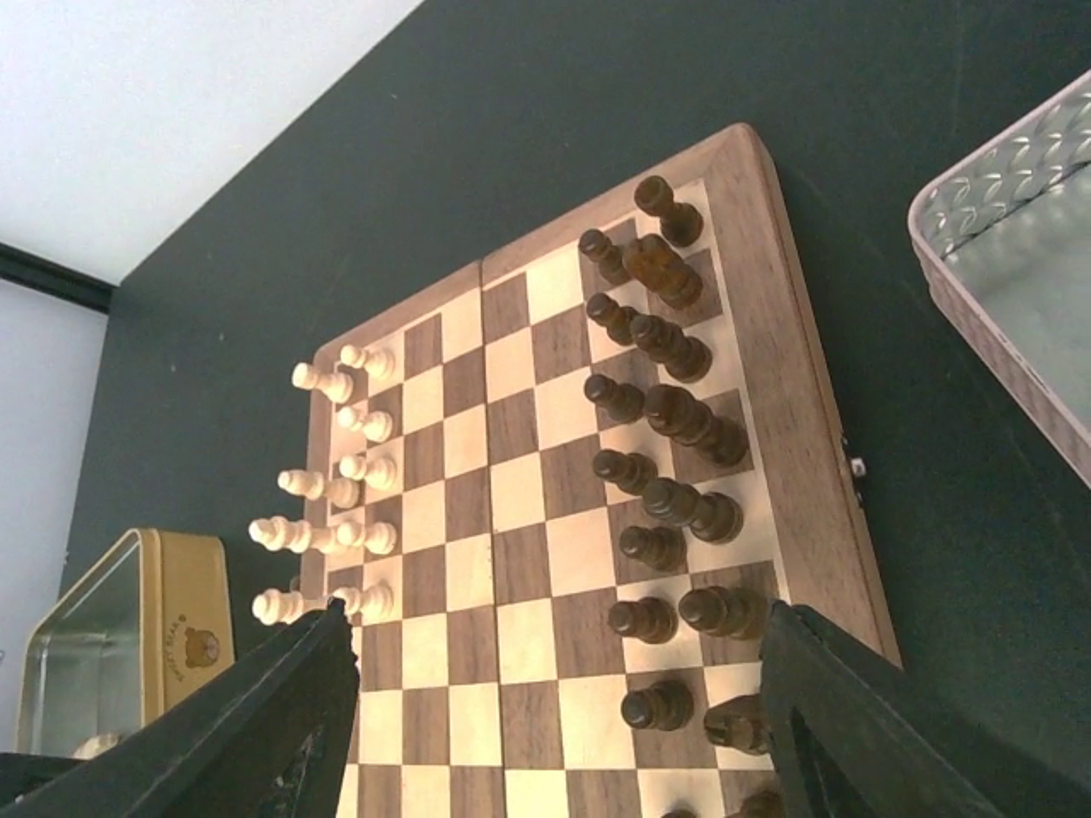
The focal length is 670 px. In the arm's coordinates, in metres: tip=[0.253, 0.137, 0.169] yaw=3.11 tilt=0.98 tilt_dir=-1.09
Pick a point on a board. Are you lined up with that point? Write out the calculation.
Board: at (498, 677)
Going straight down, the gripper lands at: (846, 651)
Gap right in the image ≈ -0.128 m
Gap up in the image ≈ -0.010 m
Image right, in the arm's axes = (cos(yaw), sin(yaw)) = (cos(3.11), sin(3.11)) = (-1.000, 0.032)
Image up, in the arm's axes = (-sin(yaw), cos(yaw)) = (-0.032, -1.000)
Move = gap right × image right + gap up × image up = -0.128 × (-1.000, 0.032) + (-0.010) × (-0.032, -1.000) = (0.128, 0.006) m
Goal = tip + move = (0.253, 0.137) + (0.128, 0.006) = (0.381, 0.143) m
Length of the move = √(0.128² + 0.006²) = 0.128 m
Lined up (within 0.02 m)? 0.128 ≥ 0.02, so no
